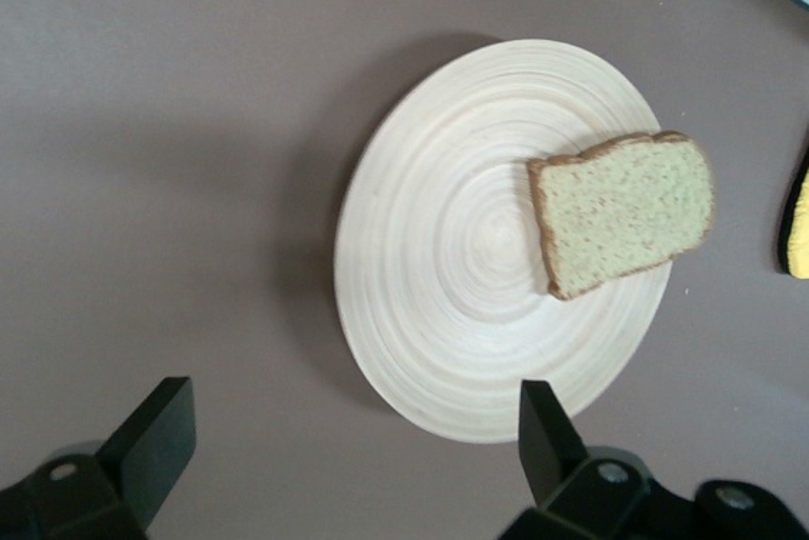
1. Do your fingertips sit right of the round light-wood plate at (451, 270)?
no
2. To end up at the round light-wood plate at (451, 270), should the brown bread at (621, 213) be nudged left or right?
left
